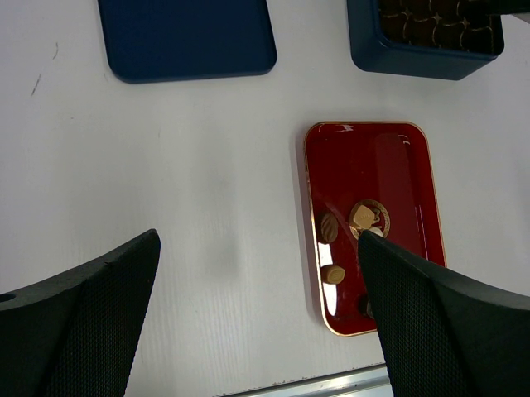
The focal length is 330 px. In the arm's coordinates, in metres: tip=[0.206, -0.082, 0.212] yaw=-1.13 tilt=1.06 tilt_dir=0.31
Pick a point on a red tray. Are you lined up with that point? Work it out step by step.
Red tray: pixel (374, 165)
Spot straight below the gripper: (215, 248)
Offset right in the picture ≈ 0.191 m
Offset up in the picture ≈ 0.102 m
Picture right, in the arm's axes = (cos(yaw), sin(yaw)) = (cos(-1.13), sin(-1.13)) = (0.427, -0.904)
Picture up, in the arm's axes = (-sin(yaw), cos(yaw)) = (0.904, 0.427)
Move = offset right × picture right + offset up × picture up = 0.191 × (0.427, -0.904) + 0.102 × (0.904, 0.427) = (0.174, -0.129) m
New position = tip + move = (0.206, -0.082) + (0.174, -0.129) = (0.380, -0.211) m
Length of the move = √(0.174² + (-0.129)²) = 0.217 m
Lined up (within 0.02 m)? 0.217 ≥ 0.02, so no
